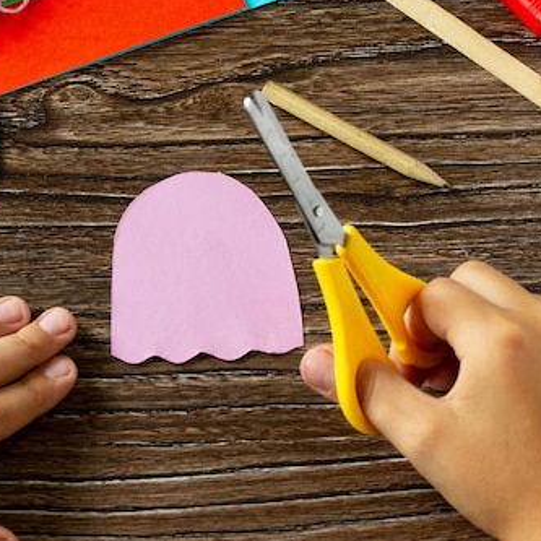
The pink paper ghost shape @ (202, 275) measures 2.7 inches across.
The wooden craft stick @ (458, 36) is at a depth of 21.1 inches.
In the real scene, the red paper sheet @ (108, 15) and the scissors blade @ (296, 177) are separated by 4.6 inches, point to point.
Taking its longest dimension, the scissors blade @ (296, 177) measures about 2.1 inches.
